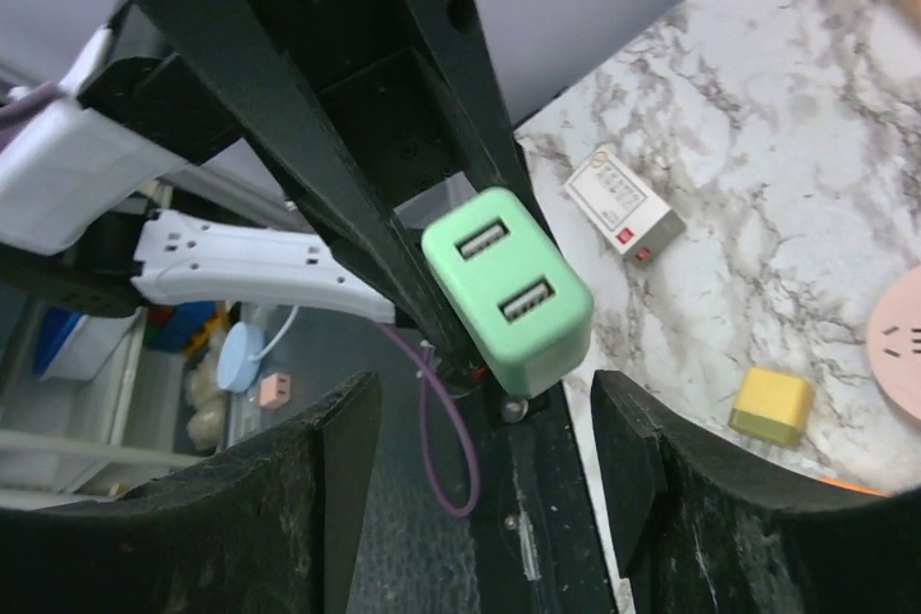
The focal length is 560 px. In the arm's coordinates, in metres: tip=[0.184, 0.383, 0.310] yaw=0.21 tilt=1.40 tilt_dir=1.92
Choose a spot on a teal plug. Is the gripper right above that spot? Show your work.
Teal plug: at (518, 294)
Where the gripper would land: (487, 379)
Gap right in the image ≈ 0.028 m
Gap up in the image ≈ 0.006 m
Image right, in the arm's axes = (cos(yaw), sin(yaw)) = (cos(0.21), sin(0.21)) = (0.978, 0.208)
Image up, in the arm's axes = (-sin(yaw), cos(yaw)) = (-0.208, 0.978)
Move = gap right × image right + gap up × image up = 0.028 × (0.978, 0.208) + 0.006 × (-0.208, 0.978) = (0.026, 0.012) m
Goal = tip + move = (0.184, 0.383) + (0.026, 0.012) = (0.210, 0.395) m
Distance to move = √(0.026² + 0.012²) = 0.029 m
Lined up (within 0.02 m)? 0.029 ≥ 0.02, so no
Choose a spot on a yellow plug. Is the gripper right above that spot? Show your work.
Yellow plug: at (774, 397)
Where the gripper would land: (487, 379)
Gap right in the image ≈ 0.020 m
Gap up in the image ≈ 0.060 m (as if seen from straight overhead; perspective puts the point's pixel below the landing spot)
Image right, in the arm's axes = (cos(yaw), sin(yaw)) = (cos(0.21), sin(0.21)) = (0.978, 0.208)
Image up, in the arm's axes = (-sin(yaw), cos(yaw)) = (-0.208, 0.978)
Move = gap right × image right + gap up × image up = 0.020 × (0.978, 0.208) + 0.060 × (-0.208, 0.978) = (0.007, 0.063) m
Goal = tip + move = (0.184, 0.383) + (0.007, 0.063) = (0.191, 0.446) m
Distance to move = √(0.007² + 0.063²) = 0.063 m
Lined up (within 0.02 m)? 0.063 ≥ 0.02, so no
